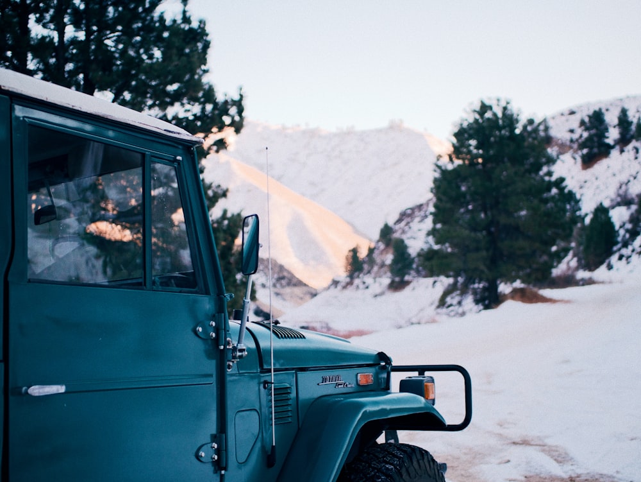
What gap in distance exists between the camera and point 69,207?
271 cm

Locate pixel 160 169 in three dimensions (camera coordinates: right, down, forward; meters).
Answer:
(-0.66, -0.30, 2.90)

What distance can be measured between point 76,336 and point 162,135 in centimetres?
90

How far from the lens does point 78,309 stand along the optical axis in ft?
8.14

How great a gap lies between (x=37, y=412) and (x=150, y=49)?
1463 centimetres

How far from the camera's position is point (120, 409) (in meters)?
2.59

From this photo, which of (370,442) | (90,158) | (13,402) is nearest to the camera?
(13,402)

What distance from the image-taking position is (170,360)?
2.79m

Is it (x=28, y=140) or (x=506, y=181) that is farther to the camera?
(x=506, y=181)

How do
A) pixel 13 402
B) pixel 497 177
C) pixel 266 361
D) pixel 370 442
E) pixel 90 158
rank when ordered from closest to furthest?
pixel 13 402, pixel 90 158, pixel 266 361, pixel 370 442, pixel 497 177

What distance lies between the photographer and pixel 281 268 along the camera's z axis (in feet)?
231

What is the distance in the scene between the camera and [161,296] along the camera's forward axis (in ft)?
9.10

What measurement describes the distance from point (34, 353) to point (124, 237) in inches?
24.1

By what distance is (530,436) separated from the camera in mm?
8336

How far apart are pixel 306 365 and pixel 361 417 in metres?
0.40

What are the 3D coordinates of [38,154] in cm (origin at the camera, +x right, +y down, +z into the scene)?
(-103, -32, 255)

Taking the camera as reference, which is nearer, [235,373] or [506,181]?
[235,373]

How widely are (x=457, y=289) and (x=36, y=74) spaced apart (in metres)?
21.7

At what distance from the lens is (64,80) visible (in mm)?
14078

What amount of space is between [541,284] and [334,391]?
108 ft

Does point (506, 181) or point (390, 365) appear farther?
point (506, 181)

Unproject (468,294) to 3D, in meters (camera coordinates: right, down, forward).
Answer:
(7.46, 2.72, 35.31)

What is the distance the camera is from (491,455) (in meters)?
7.44
